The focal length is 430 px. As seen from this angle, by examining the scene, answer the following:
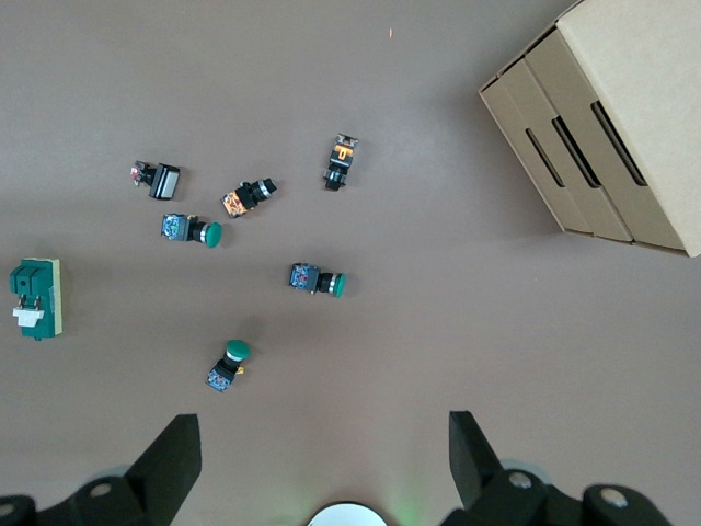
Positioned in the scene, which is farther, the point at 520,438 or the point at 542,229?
the point at 520,438

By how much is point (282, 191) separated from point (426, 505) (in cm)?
56.9

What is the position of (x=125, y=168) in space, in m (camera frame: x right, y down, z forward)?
(-0.338, -0.143, 0.625)

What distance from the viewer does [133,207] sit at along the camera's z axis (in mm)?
635

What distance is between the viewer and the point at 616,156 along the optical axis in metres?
0.386

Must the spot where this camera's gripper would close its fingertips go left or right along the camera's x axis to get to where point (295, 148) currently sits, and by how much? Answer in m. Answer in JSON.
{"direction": "left", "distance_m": 0.073}

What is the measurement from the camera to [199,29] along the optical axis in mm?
589

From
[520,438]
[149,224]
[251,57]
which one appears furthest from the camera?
[520,438]

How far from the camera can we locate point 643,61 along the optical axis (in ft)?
1.146

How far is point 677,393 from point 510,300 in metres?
0.311

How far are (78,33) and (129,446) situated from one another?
0.642 meters

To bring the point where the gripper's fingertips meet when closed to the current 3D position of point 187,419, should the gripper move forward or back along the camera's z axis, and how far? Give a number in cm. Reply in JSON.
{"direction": "back", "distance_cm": 2.1}

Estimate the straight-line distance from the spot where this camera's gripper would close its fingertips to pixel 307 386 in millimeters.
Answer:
535

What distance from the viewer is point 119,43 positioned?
59.5 cm

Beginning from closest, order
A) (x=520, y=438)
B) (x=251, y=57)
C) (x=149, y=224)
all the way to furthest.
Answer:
(x=251, y=57) → (x=149, y=224) → (x=520, y=438)

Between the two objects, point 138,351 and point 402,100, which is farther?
point 138,351

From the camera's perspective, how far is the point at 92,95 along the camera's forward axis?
60.8 cm

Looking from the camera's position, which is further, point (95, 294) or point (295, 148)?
point (95, 294)

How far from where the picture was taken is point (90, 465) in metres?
0.712

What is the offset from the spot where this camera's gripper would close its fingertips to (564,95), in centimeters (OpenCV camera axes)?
(21.4, -22.2, 24.0)

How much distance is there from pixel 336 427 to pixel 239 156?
45.2 centimetres

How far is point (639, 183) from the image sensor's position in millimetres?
380

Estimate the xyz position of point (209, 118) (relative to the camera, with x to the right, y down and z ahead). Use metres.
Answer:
(-0.207, -0.211, 0.609)

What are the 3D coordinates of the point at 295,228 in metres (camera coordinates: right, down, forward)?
(-0.087, -0.054, 0.634)

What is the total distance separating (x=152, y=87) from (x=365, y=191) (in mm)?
340

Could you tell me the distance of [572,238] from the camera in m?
0.626

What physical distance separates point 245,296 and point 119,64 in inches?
14.92
